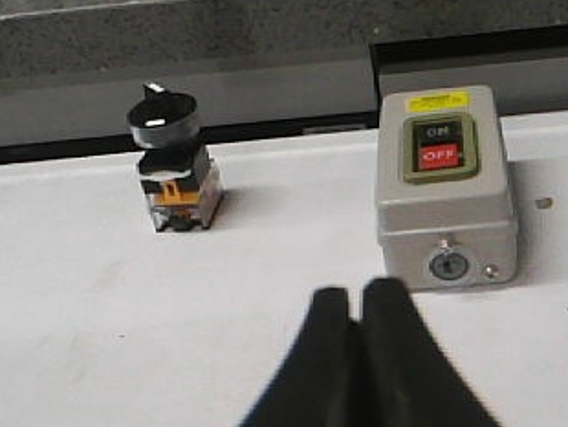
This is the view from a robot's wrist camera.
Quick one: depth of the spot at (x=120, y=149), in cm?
56.0 cm
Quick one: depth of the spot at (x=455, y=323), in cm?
37.7 cm
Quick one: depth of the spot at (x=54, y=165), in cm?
55.9 cm
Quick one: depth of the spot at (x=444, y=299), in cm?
39.1 cm
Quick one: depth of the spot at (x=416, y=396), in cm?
8.6 cm
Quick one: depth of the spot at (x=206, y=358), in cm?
39.2 cm
